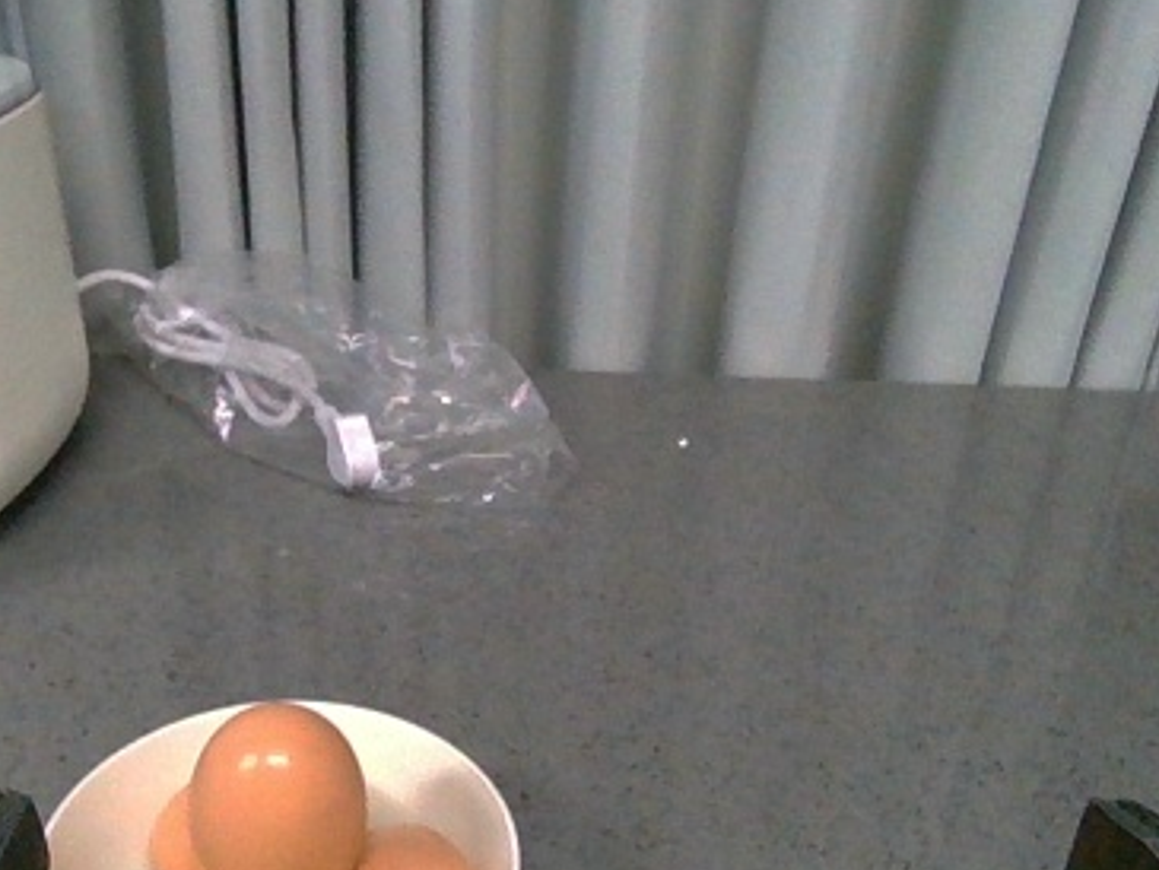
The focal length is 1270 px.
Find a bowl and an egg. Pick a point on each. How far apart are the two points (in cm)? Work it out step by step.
Bowl: at (423, 779), depth ≈ 35.3 cm
Egg: at (277, 785), depth ≈ 29.7 cm
Difference in the image plane ≈ 3.5 cm
Depth difference = 35.3 - 29.7 = 5.6 cm
Straight-line distance = sqrt(difference in the image plane^2 + depth difference^2) = sqrt(3.5^2 + 5.6^2) = 6.6 cm
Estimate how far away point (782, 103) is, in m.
0.638
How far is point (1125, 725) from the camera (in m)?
0.438
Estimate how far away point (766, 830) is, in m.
0.391
